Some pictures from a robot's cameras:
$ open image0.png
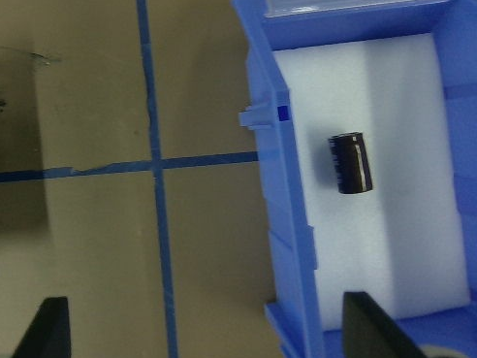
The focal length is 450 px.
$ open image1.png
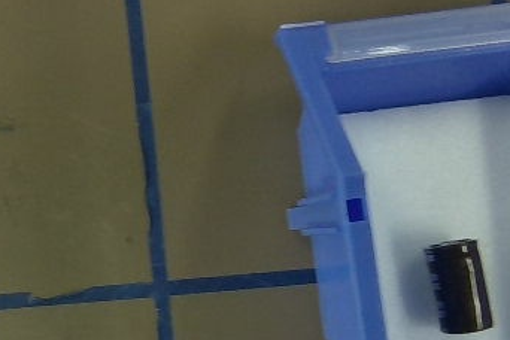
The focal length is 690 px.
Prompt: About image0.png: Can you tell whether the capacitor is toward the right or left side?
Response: right

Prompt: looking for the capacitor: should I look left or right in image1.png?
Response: right

